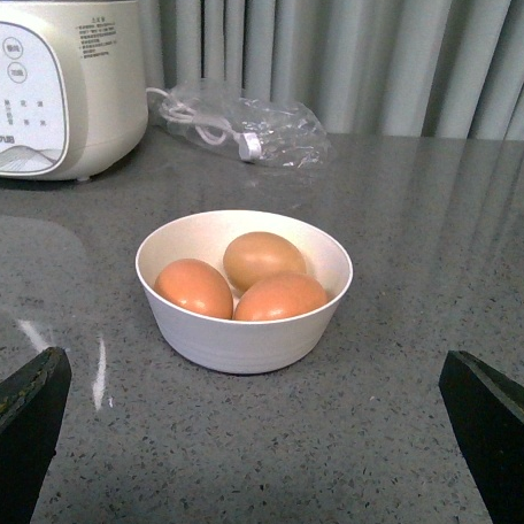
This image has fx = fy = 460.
In the camera on the hand, the big white plastic appliance is how much up or down from the gripper center line? Round it. Don't use digits.
Two centimetres up
To center the gripper on the egg at [190, 283], go left or right?
Left
Relative to my gripper, is the big white plastic appliance on the left or the right?
Left
If the end effector travels 23 centimetres straight along where it's pointed, does it stop short of the egg at [190, 283]?
No
The white bowl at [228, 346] within 8.1 centimetres of the fingers' ends?
No
